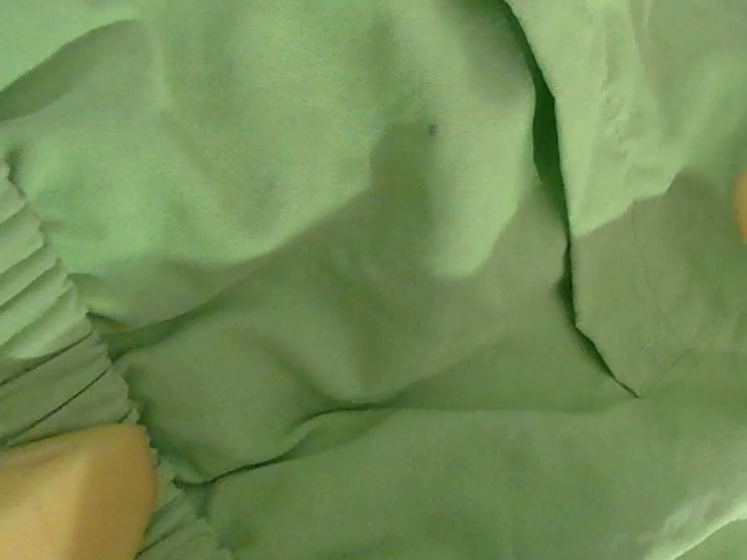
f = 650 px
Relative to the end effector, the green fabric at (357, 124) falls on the left.
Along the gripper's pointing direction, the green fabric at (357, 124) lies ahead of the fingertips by 38 mm.
